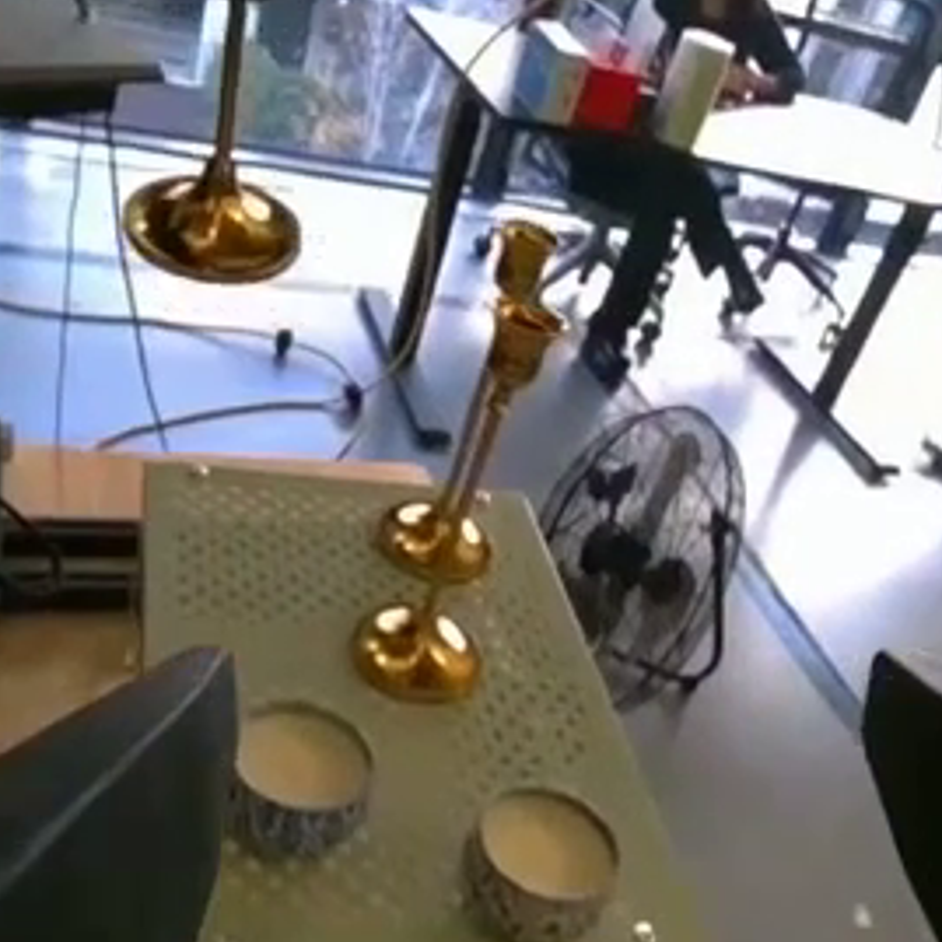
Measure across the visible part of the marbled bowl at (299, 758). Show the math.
True span ≈ 6.4 cm
Edges: (288, 859), (314, 704)
Span in the image = √((314 - 288)² + (859 - 704)²) = 157 px
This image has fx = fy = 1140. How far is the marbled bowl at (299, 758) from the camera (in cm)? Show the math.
Depth = focal length · true span / span in the image = 1140 · 6.4 / 157 = 46.5 cm
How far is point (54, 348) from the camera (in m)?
2.669
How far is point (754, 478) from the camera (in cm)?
306.4
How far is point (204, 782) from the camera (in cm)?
9.5
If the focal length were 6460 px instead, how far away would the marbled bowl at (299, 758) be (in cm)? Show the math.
Depth = focal length · true span / span in the image = 6460 · 6.4 / 157 = 263.3 cm
